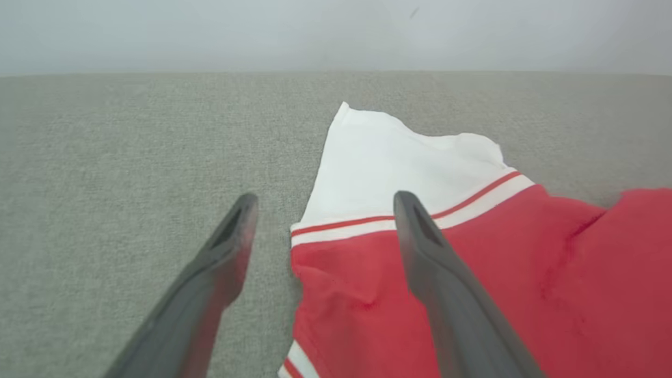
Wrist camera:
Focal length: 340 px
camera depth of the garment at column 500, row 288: 177 mm
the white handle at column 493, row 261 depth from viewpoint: no white handle visible
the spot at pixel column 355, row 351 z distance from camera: 143 mm
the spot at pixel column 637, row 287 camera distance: 179 mm
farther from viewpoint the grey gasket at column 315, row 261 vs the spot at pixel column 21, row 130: can't see any grey gasket
